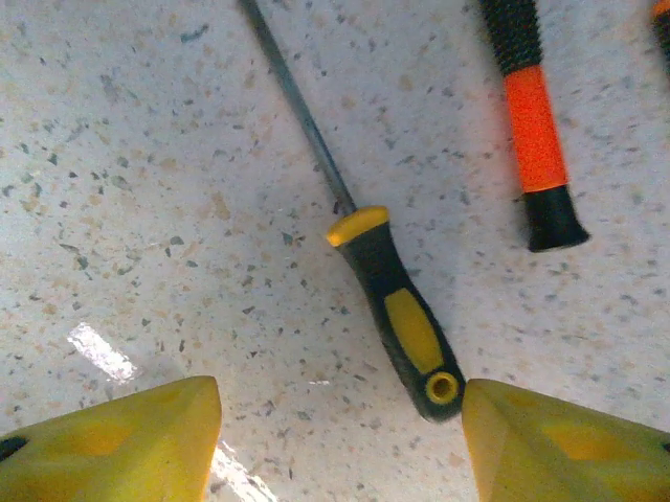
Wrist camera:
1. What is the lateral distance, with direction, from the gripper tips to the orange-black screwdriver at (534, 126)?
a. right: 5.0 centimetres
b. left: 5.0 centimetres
a.
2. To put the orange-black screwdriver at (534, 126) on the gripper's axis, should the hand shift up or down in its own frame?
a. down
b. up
b.
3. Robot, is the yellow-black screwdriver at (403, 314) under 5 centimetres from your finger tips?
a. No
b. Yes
b.
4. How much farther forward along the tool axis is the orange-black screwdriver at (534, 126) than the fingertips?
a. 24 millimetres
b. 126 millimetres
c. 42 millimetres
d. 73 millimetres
c.
